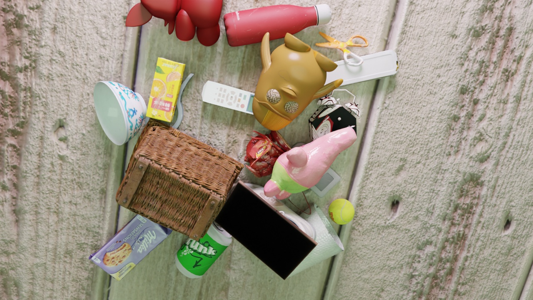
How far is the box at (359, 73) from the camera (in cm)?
91.3
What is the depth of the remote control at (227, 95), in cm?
90.6
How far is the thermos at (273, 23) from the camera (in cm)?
85.4
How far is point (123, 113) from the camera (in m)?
0.822
